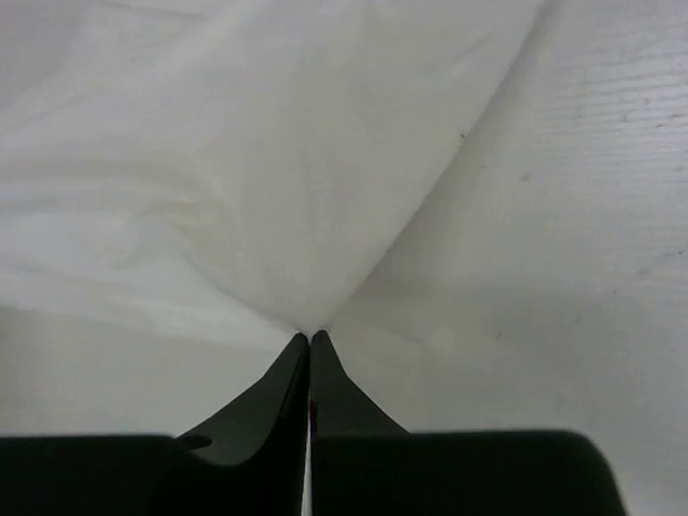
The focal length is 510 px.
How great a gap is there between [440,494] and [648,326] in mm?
181

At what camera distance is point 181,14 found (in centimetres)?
26.1

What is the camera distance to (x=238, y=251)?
0.844 feet

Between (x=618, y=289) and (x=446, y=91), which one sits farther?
(x=446, y=91)

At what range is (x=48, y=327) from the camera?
332mm

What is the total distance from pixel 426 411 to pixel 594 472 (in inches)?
7.66

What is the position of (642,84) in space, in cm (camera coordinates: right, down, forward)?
(10.1, -5.9, 17.6)

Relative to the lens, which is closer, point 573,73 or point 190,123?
point 573,73

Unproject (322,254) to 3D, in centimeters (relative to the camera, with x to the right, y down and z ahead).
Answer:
(-1.0, -0.2, 23.5)

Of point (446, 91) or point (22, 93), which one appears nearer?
point (446, 91)

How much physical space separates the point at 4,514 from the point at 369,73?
8.40 inches

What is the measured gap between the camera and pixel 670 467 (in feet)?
0.590

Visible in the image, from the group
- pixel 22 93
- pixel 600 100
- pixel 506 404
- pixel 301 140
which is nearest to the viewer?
pixel 600 100

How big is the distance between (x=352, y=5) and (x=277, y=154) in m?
0.072

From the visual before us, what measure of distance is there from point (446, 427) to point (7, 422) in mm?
335

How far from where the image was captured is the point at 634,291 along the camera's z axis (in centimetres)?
18.1

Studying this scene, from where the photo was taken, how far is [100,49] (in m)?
0.290

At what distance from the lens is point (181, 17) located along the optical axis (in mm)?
261

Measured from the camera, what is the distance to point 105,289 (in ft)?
0.989

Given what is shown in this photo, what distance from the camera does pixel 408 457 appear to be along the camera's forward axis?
33 millimetres

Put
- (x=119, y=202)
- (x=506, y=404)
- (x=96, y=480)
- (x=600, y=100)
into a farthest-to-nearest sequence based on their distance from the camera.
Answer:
(x=119, y=202) → (x=506, y=404) → (x=600, y=100) → (x=96, y=480)

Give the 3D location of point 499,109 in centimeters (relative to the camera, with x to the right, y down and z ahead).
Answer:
(5.9, -5.6, 19.7)
